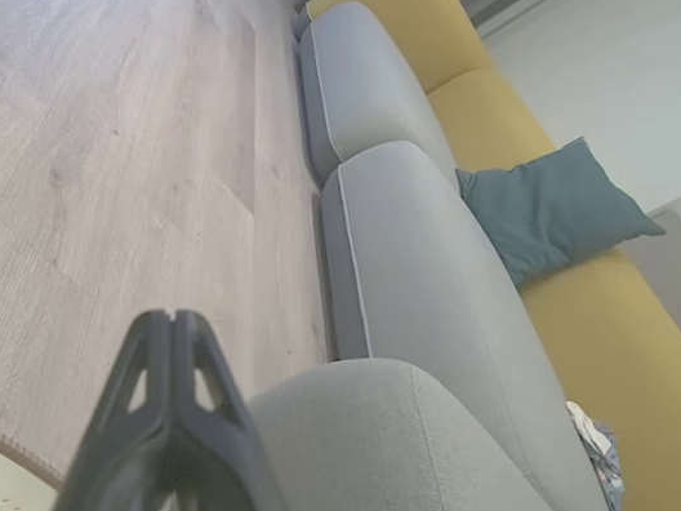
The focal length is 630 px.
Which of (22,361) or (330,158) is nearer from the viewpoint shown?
(22,361)

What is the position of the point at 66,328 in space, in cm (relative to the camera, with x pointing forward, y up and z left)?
(74.4, -9.2, 33.8)

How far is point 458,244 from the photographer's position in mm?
1559

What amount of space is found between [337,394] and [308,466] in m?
0.093

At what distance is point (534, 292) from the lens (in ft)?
6.773

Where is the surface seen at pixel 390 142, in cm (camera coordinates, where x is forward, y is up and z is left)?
(193.4, 32.9, -13.6)

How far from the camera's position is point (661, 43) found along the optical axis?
10.129ft

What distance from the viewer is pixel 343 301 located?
1.560 meters

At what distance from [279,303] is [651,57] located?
2.395 metres

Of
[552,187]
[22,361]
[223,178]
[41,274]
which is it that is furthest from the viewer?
[552,187]

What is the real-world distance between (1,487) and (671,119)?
2.854 m

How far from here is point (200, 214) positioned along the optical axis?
48.92 inches

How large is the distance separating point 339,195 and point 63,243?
3.730ft

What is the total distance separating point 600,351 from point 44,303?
151.3 centimetres

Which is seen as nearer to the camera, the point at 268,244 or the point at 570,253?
the point at 268,244

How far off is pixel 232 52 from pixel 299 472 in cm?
163.3

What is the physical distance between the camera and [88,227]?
883mm

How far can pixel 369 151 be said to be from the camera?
1945mm

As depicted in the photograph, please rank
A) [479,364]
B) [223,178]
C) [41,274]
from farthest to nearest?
1. [223,178]
2. [479,364]
3. [41,274]

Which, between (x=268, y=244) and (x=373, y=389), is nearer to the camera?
(x=373, y=389)

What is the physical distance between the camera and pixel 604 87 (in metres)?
3.110

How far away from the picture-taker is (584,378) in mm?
1798

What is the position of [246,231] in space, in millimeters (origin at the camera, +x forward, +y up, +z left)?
(1409, 53, 206)
